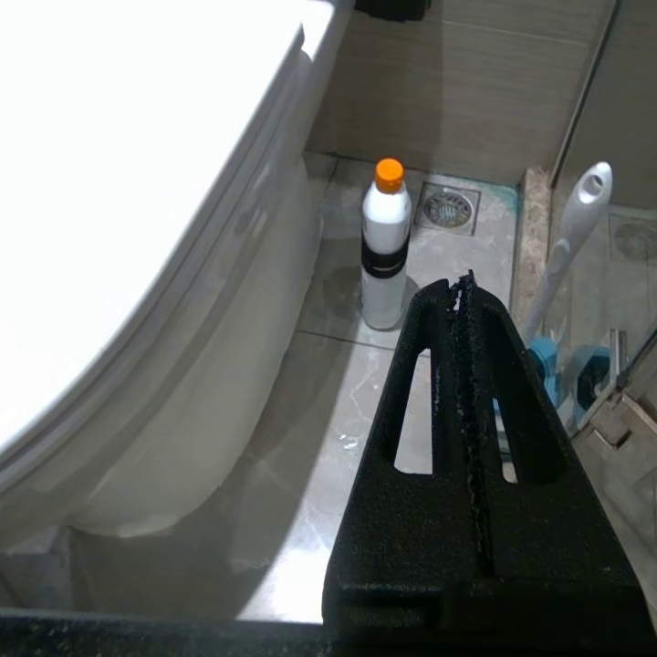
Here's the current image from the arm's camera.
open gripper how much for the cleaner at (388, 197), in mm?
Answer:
55 millimeters
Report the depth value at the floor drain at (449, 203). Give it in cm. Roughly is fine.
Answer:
98 centimeters
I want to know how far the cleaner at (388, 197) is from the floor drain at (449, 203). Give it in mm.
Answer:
339 millimeters
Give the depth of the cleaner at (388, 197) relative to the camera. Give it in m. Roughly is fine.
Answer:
0.66 meters
